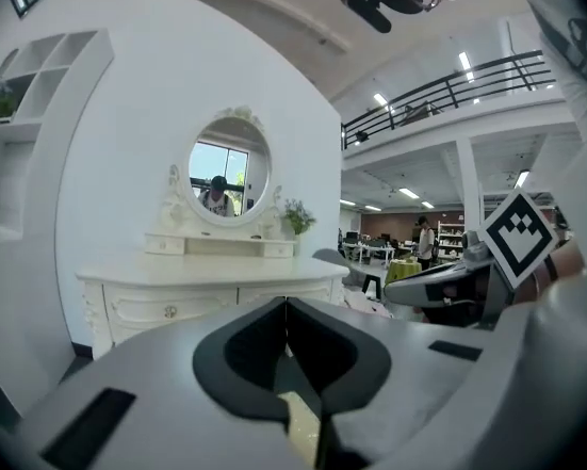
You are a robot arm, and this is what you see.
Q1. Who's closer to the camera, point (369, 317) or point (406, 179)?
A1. Point (369, 317)

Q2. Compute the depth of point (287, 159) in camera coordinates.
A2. 98.4 cm

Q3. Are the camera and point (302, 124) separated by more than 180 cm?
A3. No

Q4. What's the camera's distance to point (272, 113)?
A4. 89.0 cm

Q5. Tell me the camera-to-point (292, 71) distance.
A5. 96.0 cm

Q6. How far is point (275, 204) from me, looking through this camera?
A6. 95.6 cm

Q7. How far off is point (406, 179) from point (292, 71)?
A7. 433.0 cm

